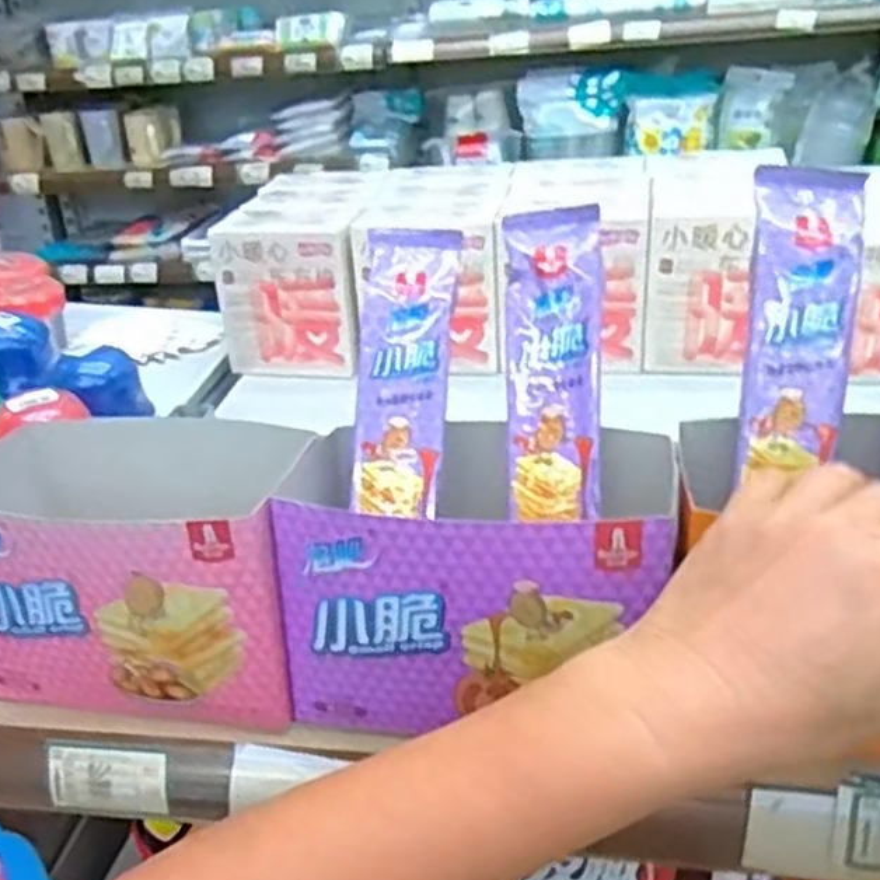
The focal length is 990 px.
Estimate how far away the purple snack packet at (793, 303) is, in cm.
40.9
